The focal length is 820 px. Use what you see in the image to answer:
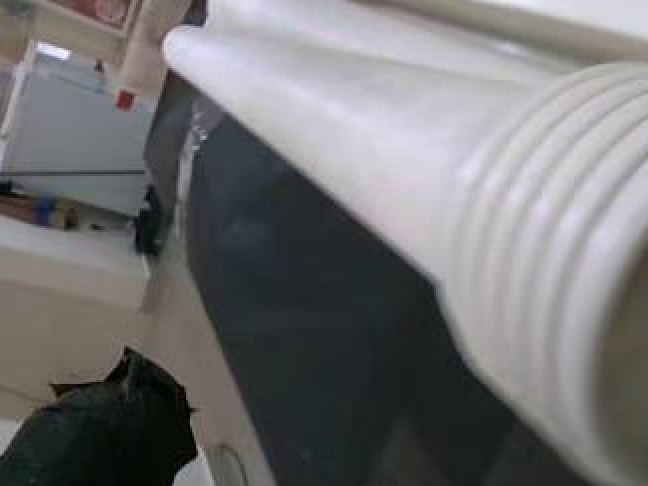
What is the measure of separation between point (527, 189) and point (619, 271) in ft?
0.052

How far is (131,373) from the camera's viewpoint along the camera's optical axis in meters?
0.097

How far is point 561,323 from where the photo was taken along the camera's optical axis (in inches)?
3.27

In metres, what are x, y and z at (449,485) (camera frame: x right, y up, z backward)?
(0.029, -0.055, -0.180)

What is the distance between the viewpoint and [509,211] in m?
0.091

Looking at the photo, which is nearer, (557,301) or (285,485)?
(557,301)

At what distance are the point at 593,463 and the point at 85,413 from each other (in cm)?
5.5

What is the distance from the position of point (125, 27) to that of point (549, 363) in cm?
101.2

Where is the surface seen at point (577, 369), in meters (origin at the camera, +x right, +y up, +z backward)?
(0.027, -0.013, -0.083)

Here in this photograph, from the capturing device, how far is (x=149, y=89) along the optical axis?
3.338 ft

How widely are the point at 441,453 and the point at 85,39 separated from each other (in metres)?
0.956

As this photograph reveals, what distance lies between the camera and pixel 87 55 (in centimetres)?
105.8

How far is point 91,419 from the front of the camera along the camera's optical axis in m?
0.080

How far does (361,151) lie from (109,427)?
0.248ft

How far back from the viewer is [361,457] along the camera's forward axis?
221mm

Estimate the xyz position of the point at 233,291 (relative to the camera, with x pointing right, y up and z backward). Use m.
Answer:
(-0.039, -0.022, -0.359)

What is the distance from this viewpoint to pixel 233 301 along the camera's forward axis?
35.5cm

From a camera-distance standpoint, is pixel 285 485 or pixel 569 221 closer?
pixel 569 221

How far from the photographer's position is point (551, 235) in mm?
85

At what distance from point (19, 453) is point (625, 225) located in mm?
61
